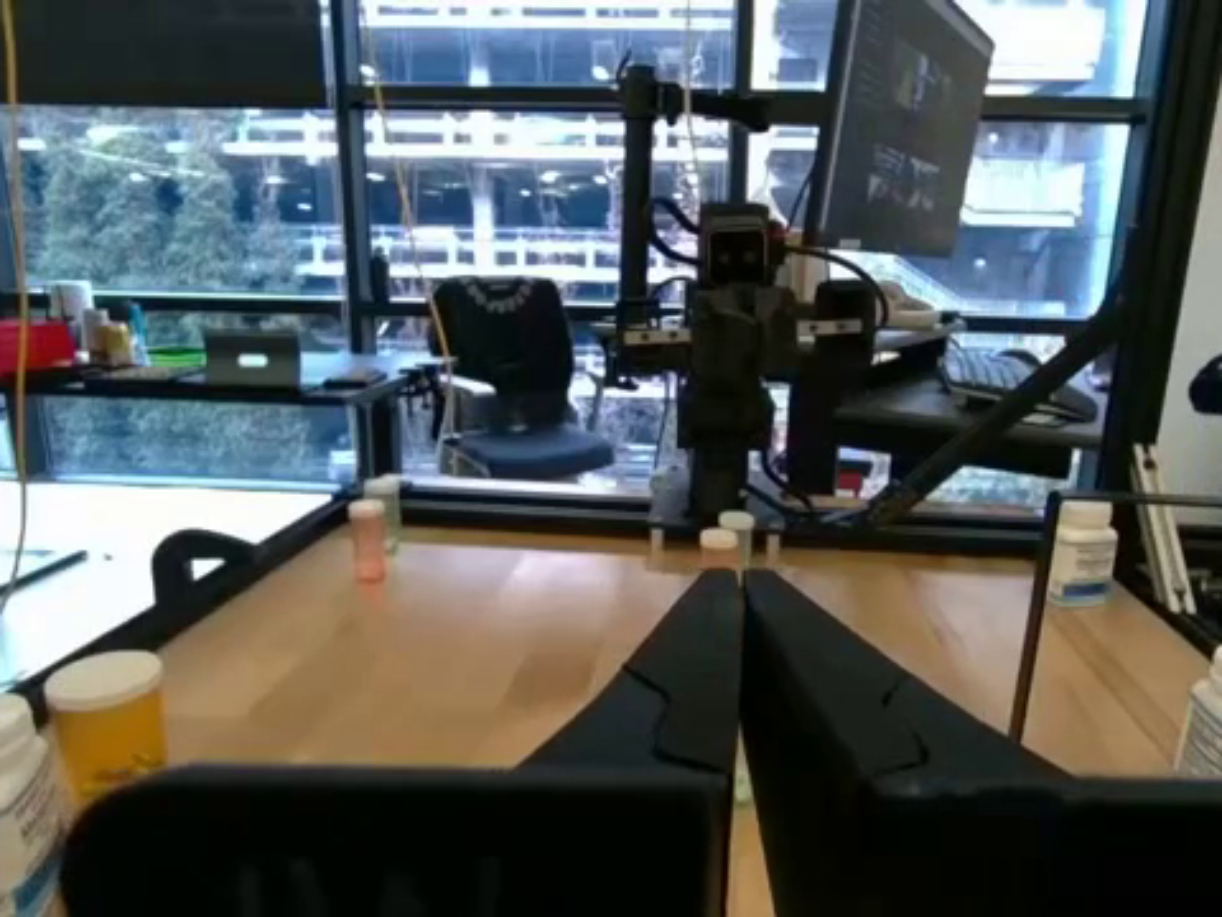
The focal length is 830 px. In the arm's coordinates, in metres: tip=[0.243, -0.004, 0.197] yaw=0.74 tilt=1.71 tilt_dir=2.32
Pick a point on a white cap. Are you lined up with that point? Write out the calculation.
White cap: pixel (105, 678)
Spot straight below the gripper: below the picture
Gap right in the picture ~ -0.264 m
Gap up in the picture ~ 0.246 m
Picture right, in the arm's axes = (cos(yaw), sin(yaw)) = (cos(0.74), sin(0.74)) = (0.738, 0.674)
Picture up, in the arm's axes = (-sin(yaw), cos(yaw)) = (-0.674, 0.738)
Move = gap right * picture right + gap up * picture up = -0.264 * (0.738, 0.674) + 0.246 * (-0.674, 0.738) = (-0.361, 0.004) m
New position = tip + move = (0.243, -0.004) + (-0.361, 0.004) = (-0.118, 0.000) m
Distance to move = sqrt((-0.361)**2 + 0.004**2) = 0.361 m
Lined up (within 0.02 m)? 0.361 >= 0.02, so no
